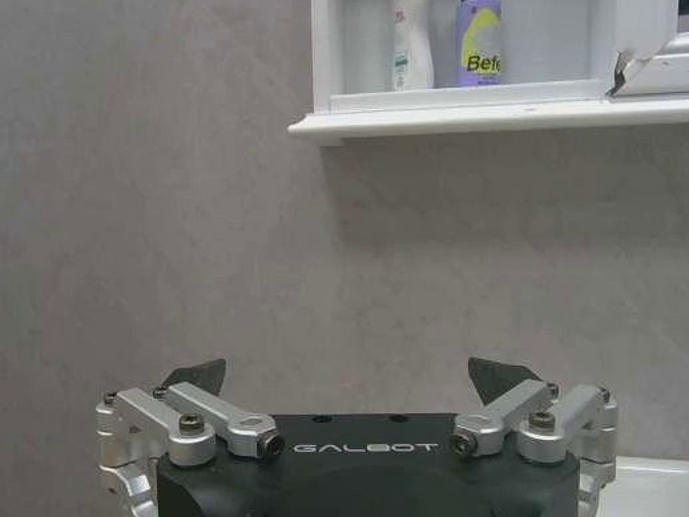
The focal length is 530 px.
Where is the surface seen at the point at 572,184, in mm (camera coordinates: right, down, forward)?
(247, -81, 577)

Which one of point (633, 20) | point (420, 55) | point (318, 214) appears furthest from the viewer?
point (318, 214)

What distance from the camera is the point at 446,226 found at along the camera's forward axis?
606mm

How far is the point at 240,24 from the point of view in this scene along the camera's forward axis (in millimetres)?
628

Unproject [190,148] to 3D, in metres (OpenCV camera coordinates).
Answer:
(-0.196, -0.141, 0.658)

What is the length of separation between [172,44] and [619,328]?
2.067 feet

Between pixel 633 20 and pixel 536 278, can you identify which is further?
pixel 536 278

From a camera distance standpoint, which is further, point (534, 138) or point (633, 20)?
point (534, 138)

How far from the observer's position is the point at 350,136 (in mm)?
500

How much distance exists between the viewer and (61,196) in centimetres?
70.8

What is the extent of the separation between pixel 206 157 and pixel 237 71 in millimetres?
113

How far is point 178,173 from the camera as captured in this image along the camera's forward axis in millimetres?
665

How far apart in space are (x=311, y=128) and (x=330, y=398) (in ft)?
1.140

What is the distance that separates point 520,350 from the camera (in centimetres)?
61.2

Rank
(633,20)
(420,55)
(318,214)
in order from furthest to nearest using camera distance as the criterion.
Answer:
1. (318,214)
2. (420,55)
3. (633,20)

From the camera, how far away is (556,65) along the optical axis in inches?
22.51

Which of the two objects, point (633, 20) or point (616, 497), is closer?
point (633, 20)

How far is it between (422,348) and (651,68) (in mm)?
366

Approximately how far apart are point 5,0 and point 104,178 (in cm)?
28.9

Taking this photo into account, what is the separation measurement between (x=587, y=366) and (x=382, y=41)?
17.17 inches

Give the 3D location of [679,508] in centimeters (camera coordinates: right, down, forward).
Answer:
(35.6, 26.7, 57.5)

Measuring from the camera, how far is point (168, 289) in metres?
0.689

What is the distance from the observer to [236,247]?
661mm
